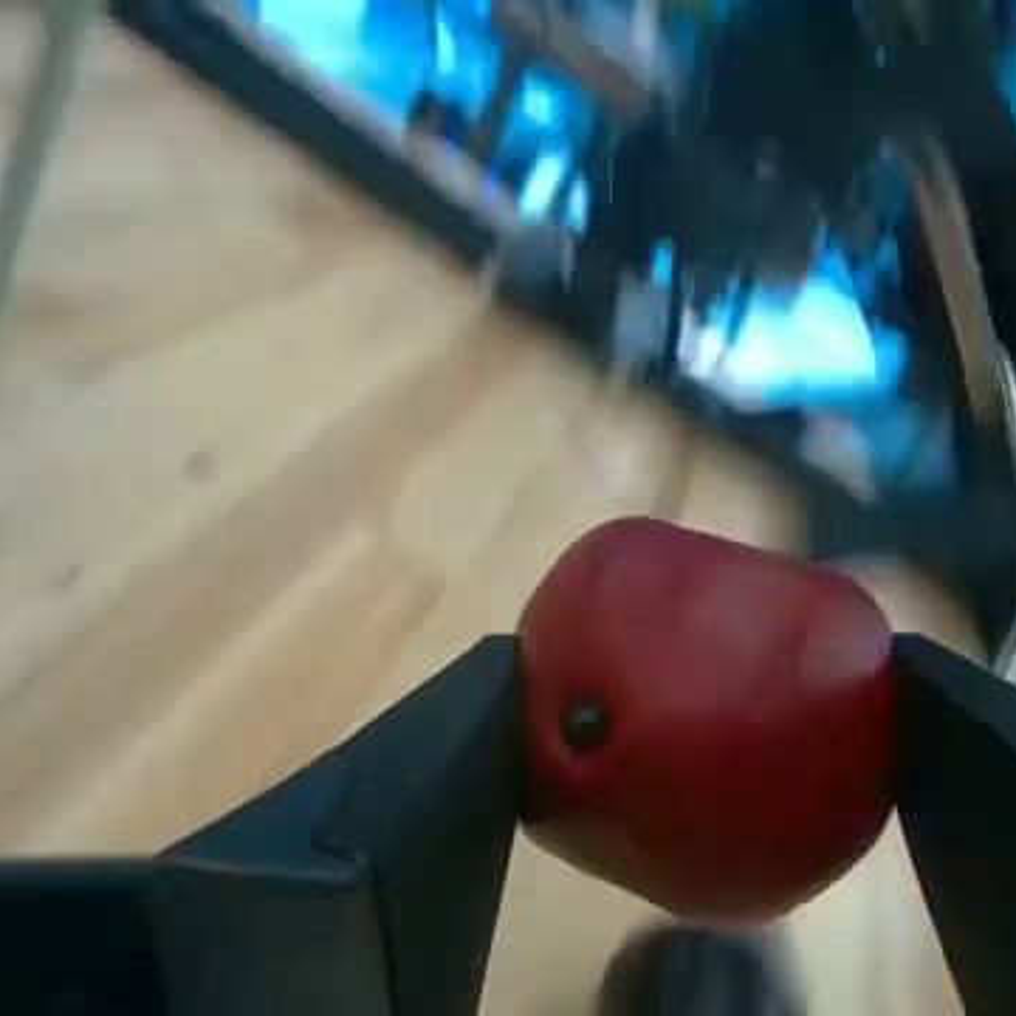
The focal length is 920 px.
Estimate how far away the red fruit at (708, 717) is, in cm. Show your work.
Actual span ≈ 4.2 cm
Opposite edges: (708, 537), (708, 918)
Apparent span = 918 − 537 = 381 px
Depth = focal length × actual span ÷ apparent span = 920 × 4.2 ÷ 381 = 10.1 cm
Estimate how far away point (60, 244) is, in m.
0.396
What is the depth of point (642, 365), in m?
0.650
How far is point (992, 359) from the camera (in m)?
0.226
